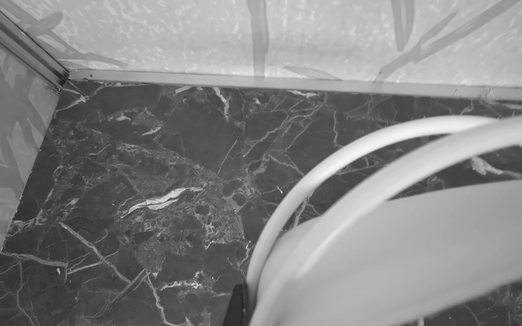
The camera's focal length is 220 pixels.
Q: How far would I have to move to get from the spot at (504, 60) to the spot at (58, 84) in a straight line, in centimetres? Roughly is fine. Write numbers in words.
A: Seventy-four centimetres.
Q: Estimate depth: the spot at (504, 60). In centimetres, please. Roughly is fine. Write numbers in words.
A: Thirty-four centimetres.
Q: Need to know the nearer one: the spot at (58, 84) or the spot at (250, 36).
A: The spot at (250, 36).
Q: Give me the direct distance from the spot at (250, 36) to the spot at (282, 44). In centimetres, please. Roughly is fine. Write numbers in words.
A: Five centimetres.
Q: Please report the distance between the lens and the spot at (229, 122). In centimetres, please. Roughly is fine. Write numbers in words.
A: Thirty-five centimetres.
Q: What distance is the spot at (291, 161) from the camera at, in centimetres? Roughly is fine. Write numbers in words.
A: Thirty-two centimetres.
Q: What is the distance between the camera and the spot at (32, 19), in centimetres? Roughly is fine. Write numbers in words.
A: Thirty-two centimetres.
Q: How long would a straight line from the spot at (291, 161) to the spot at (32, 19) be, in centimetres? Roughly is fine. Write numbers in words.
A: Forty-four centimetres.
